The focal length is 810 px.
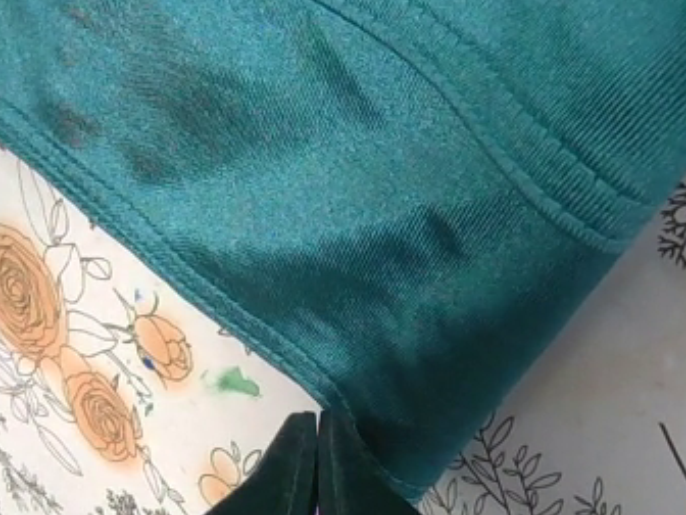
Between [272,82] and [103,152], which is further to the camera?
[103,152]

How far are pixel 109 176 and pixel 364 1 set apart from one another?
75 millimetres

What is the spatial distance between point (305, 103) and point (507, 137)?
3.8cm

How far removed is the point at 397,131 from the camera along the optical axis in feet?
0.425

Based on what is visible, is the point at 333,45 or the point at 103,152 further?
the point at 103,152

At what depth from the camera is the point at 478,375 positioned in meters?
0.133

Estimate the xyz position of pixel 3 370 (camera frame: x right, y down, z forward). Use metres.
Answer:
(-0.102, 0.034, 0.235)

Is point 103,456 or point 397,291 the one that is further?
point 103,456

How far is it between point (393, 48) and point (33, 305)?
13.4cm

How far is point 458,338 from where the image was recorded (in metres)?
0.132

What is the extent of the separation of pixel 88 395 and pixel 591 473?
0.136m

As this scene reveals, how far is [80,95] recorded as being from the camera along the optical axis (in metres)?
0.172

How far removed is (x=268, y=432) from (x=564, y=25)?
0.343 ft

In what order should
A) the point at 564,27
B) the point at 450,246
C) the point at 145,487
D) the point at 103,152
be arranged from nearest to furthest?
the point at 564,27, the point at 450,246, the point at 103,152, the point at 145,487

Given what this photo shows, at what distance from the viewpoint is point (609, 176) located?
11.0cm

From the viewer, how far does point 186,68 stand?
152 mm

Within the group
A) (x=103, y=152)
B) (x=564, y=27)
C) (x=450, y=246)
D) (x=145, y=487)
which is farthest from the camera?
(x=145, y=487)

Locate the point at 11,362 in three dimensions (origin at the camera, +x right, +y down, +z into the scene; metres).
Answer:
(-0.097, 0.031, 0.231)

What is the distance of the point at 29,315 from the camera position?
0.217 metres

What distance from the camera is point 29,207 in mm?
201

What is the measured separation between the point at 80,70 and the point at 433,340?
95 mm

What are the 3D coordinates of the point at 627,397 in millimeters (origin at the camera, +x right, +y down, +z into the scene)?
(44, 21, 122)

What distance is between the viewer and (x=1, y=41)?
0.183 m
